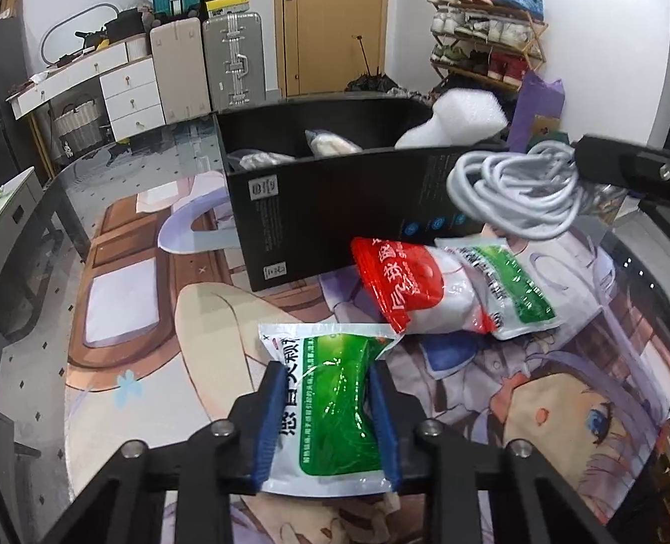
Relative to the camera, the spot at pixel (278, 278) sits at a depth of 17.0 cm.
The spot at pixel (417, 345) appears at a camera distance of 14.9 cm.
The spot at pixel (417, 345) lies at a distance from the spot at pixel (278, 278) of about 8.4 cm.
Looking through the camera, the spot at pixel (179, 330) is about 15.0 cm away.
From the lens, the spot at pixel (126, 407) is about 11.5 cm away.
